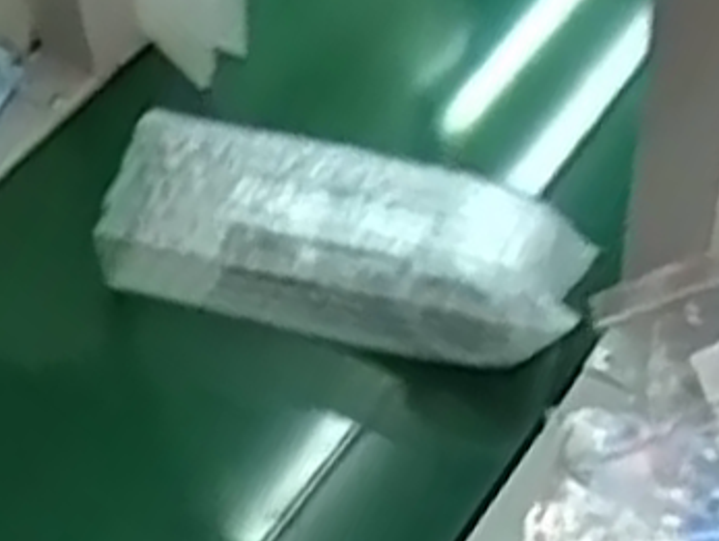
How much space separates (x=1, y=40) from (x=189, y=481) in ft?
1.144

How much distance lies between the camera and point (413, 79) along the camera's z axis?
1232 millimetres

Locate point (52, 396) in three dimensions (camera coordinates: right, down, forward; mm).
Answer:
(-194, 80, 999)

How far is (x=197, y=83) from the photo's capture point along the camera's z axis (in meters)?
0.833

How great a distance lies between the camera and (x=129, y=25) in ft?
2.741

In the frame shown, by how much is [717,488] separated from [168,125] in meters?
0.288

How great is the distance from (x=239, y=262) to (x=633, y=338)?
0.567 ft

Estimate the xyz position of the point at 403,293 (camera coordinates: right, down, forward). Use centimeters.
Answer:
(1.8, 1.0, 66.7)

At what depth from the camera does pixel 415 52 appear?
1.236 meters

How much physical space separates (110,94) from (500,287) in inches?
12.05

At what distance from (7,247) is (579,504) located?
45.4 cm

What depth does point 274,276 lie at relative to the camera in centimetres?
67.9

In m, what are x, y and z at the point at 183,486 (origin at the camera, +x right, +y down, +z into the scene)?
(-0.117, 0.142, 1.045)

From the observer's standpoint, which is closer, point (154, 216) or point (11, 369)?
point (154, 216)

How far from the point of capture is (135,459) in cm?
103.0

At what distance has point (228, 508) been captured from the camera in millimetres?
1055

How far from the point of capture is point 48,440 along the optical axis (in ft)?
3.320

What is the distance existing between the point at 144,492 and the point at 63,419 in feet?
0.251

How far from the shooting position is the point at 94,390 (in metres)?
1.005

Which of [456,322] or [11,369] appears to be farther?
[11,369]
